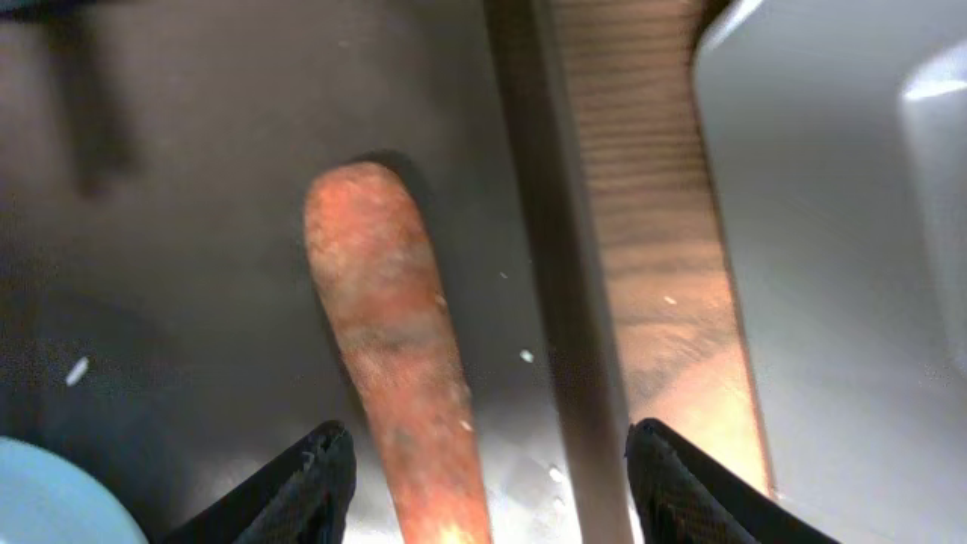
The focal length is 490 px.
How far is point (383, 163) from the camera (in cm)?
13.3
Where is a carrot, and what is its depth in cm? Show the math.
Location: (367, 242)
Opposite edges: (349, 372), (454, 343)
Size in the image = sqrt((454 - 349)^2 + (372 - 343)^2) = 109 px
Physical size: about 2.4 cm
Distance = focal length * physical size / size in the image = 490 * 2.4 / 109 = 10.8 cm
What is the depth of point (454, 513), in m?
0.110
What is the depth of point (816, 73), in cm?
11.5
